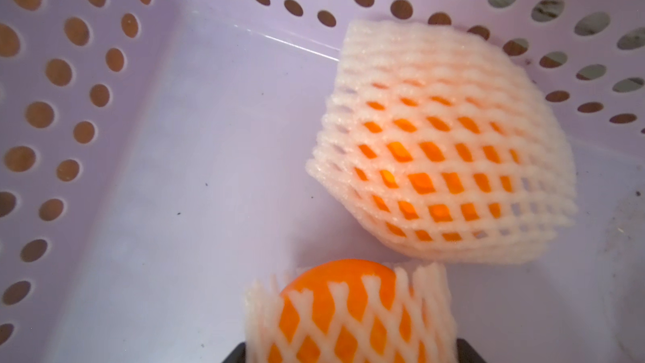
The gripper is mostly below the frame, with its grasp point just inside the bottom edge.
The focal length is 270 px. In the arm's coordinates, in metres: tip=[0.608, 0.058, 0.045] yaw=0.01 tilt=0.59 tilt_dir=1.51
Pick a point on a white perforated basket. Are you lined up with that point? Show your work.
White perforated basket: at (159, 78)
Where the gripper would land: (352, 334)
Gap right in the picture ≈ -0.091 m
Gap up in the picture ≈ 0.108 m
Picture right, in the arm's axes = (cos(yaw), sin(yaw)) = (cos(0.01), sin(0.01)) = (1.000, 0.010)
Picture up, in the arm's axes = (-sin(yaw), cos(yaw)) = (-0.010, 1.000)
Move = gap right · picture right + gap up · picture up = -0.091 · (1.000, 0.010) + 0.108 · (-0.010, 1.000) = (-0.092, 0.107) m
Target = tip + move = (0.608, 0.058) + (-0.092, 0.107) = (0.516, 0.165) m
Distance to move = √((-0.092)² + 0.107²) = 0.141 m
Lined up (within 0.02 m)? 0.141 ≥ 0.02, so no
